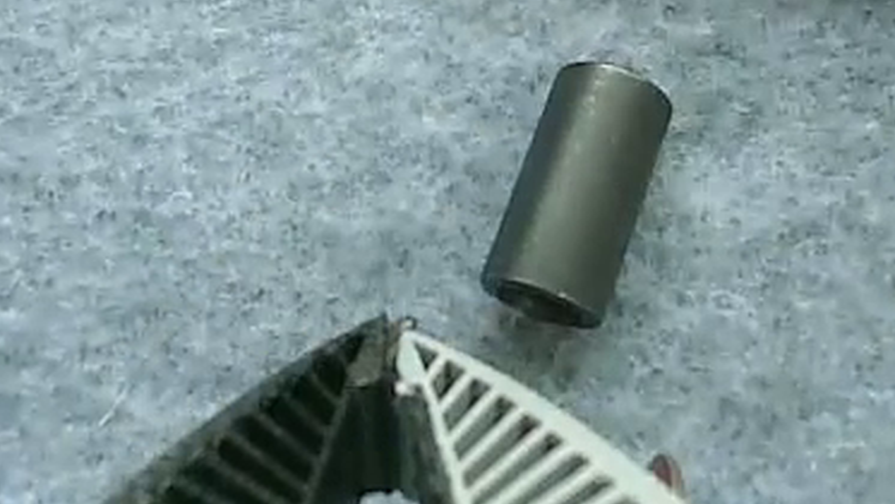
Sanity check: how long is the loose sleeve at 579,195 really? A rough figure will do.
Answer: 4 cm
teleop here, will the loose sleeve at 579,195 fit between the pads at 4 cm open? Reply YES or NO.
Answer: YES
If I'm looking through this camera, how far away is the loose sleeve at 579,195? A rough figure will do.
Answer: 15 cm
